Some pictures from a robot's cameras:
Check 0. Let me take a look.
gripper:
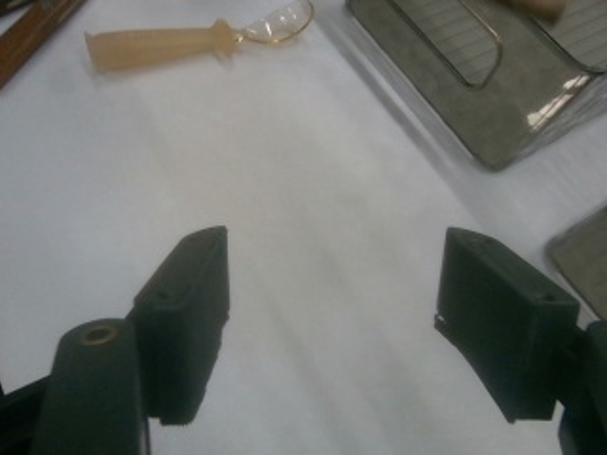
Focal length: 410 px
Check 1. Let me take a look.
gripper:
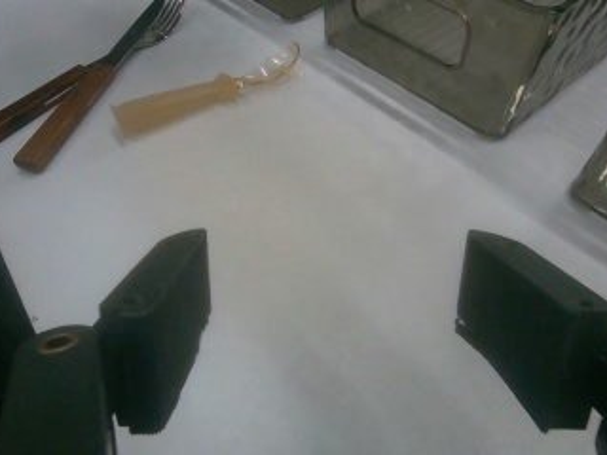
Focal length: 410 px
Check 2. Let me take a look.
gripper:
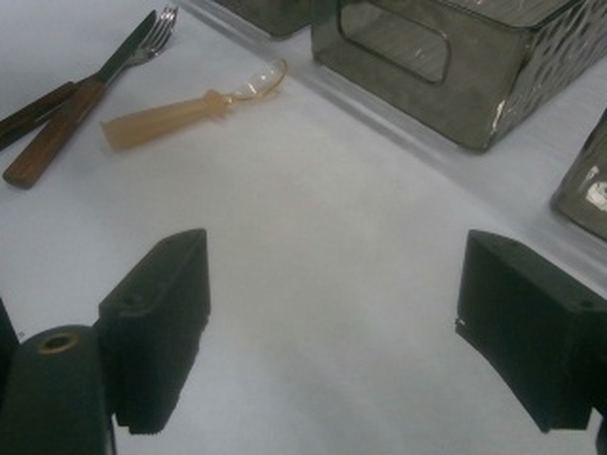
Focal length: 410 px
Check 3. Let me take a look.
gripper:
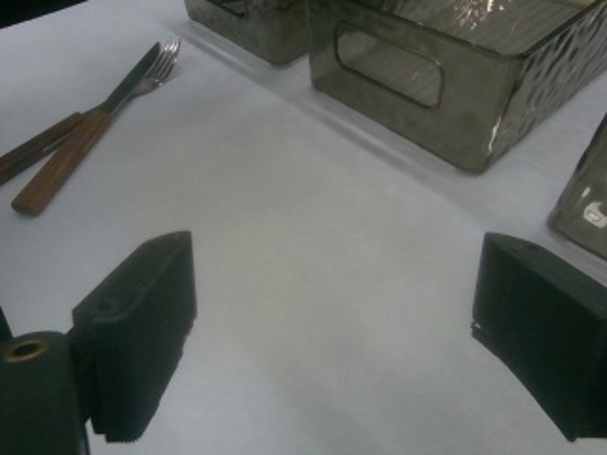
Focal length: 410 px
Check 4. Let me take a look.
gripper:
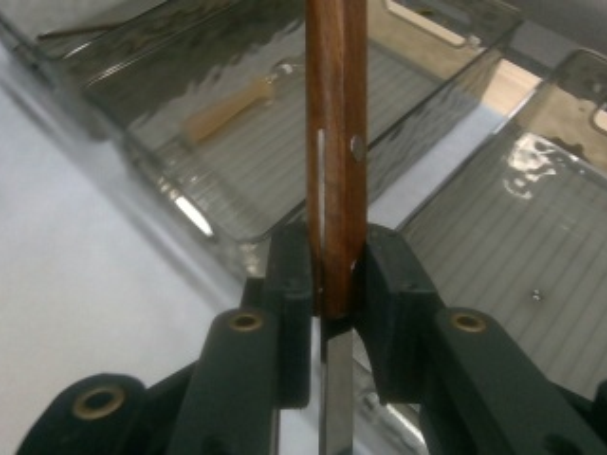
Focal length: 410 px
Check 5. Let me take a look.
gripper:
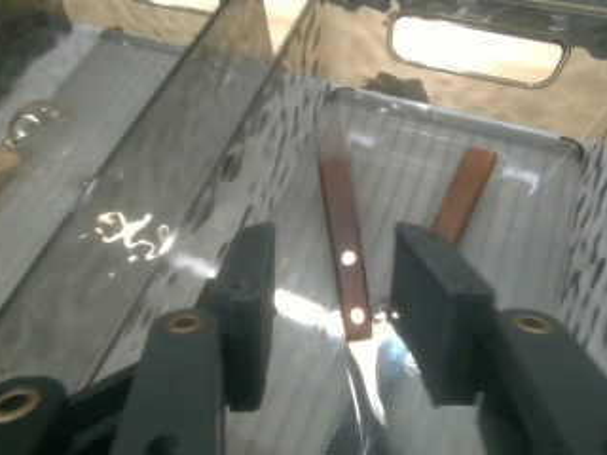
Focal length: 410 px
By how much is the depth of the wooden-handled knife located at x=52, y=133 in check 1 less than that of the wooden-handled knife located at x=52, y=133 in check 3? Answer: 1.6 inches
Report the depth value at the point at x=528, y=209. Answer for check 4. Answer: About 11.6 inches
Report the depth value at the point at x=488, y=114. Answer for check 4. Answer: About 13.5 inches
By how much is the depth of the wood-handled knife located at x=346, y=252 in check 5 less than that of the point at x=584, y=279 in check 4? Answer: 2.2 inches
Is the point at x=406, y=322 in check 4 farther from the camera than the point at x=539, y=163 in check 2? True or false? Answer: False
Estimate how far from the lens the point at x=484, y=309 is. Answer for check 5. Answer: About 2.8 inches
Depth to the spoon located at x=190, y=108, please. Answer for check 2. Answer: About 10.6 inches
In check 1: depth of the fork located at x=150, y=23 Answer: About 12.7 inches
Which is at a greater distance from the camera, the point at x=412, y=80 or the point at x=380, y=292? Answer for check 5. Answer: The point at x=412, y=80
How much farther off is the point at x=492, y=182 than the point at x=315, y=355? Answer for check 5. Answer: About 1.3 inches
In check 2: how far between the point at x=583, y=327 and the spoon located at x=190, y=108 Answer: About 10.0 inches
